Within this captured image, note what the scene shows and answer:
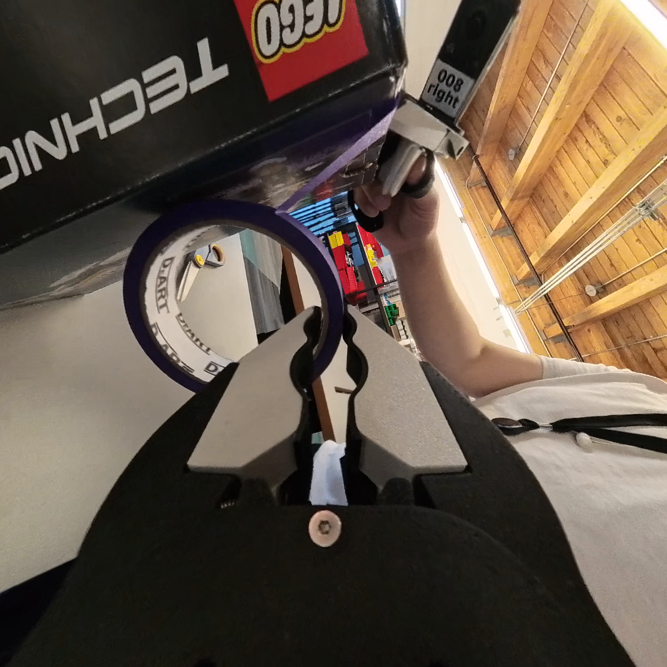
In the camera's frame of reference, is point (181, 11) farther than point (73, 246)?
No

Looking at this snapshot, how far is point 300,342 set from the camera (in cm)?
10.5

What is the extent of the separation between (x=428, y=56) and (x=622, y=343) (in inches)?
172.71

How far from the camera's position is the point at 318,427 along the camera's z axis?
883mm

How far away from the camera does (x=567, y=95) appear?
2493mm

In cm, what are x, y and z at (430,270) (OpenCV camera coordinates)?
(11.7, -7.6, 33.9)

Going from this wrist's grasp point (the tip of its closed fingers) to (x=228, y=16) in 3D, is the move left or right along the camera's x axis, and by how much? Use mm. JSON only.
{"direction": "left", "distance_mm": 27}

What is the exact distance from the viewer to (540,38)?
114.96 inches

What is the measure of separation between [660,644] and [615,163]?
10.847ft

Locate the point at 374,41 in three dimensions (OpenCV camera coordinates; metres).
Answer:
(0.011, -0.078, 0.075)

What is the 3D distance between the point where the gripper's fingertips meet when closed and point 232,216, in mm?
66

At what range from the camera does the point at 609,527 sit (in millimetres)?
237

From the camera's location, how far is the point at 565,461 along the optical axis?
291 mm

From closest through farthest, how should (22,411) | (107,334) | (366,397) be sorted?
(366,397)
(22,411)
(107,334)

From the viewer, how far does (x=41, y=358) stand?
203mm

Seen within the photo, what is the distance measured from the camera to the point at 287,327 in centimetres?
11.4

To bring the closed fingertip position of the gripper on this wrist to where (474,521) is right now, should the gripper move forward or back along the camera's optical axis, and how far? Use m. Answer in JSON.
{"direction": "back", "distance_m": 0.098}

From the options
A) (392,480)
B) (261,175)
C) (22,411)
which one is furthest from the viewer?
(22,411)

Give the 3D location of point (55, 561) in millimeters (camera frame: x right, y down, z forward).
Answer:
(-176, 144, 177)

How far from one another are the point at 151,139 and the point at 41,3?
4.0cm

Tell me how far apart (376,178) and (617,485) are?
0.364 metres

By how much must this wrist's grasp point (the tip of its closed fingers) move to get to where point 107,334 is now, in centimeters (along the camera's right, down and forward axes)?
(-20.7, 1.5, 10.5)

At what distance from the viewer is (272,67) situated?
78mm

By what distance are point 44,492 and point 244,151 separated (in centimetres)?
24.5

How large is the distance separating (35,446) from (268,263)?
0.797 m

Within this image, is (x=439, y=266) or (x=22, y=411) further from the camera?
(x=439, y=266)
